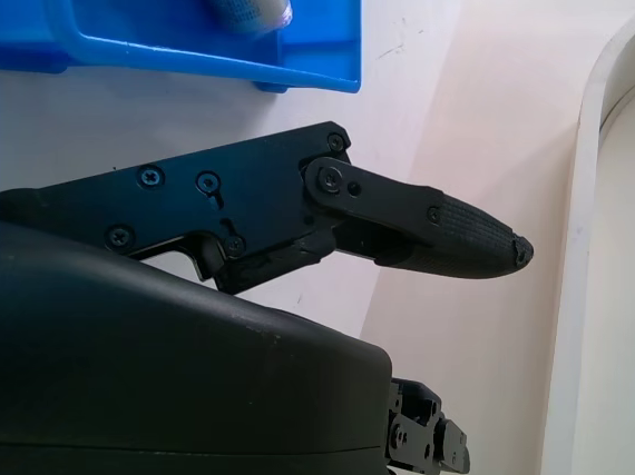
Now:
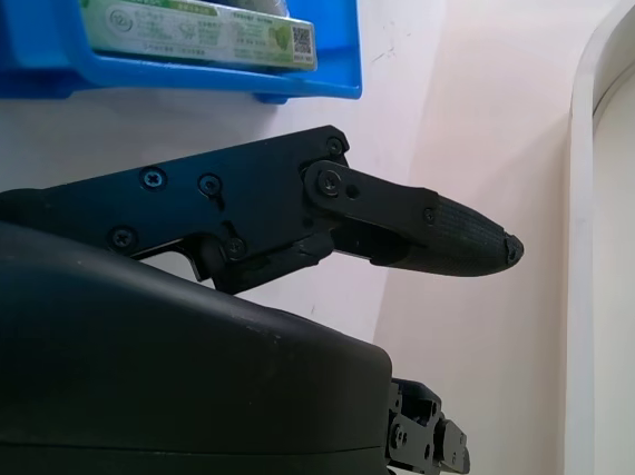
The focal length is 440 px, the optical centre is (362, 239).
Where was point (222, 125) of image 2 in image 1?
[218, 110]
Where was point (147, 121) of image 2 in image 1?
[142, 102]
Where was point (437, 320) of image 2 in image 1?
[429, 320]
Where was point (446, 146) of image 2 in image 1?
[452, 147]
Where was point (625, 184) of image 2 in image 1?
[628, 197]
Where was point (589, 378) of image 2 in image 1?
[574, 388]
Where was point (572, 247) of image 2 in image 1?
[567, 256]
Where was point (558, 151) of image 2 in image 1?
[563, 160]
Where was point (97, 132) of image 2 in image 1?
[90, 109]
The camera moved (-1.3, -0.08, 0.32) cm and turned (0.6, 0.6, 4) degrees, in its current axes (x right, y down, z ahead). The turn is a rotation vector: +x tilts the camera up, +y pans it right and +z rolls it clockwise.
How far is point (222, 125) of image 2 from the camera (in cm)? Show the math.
Same point in image 1: (218, 110)
Lens distortion: small
With the camera's turn undone = (218, 110) rotated by (-0.6, -0.6, -4) degrees = (205, 125)
Shift in x = 205 - 222 = -17 px
Pixels from centre = 205 - 362 = -157 px
Depth = (focal length * move right - pixels from centre * move ahead) / shift = (440 * (-1.3) - (-157) * 0.32) / (-17) = (-572 - (-50.24)) / (-17) = -521.76 / (-17) = 30.7 cm
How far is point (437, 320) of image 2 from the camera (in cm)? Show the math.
Same point in image 1: (429, 320)
Lens distortion: small
With the camera's turn undone = (429, 320) rotated by (-0.6, -0.6, -4) degrees = (430, 320)
Shift in x = 430 - 437 = -7 px, too small to triangulate
Depth by eye ≈ 89.2 cm
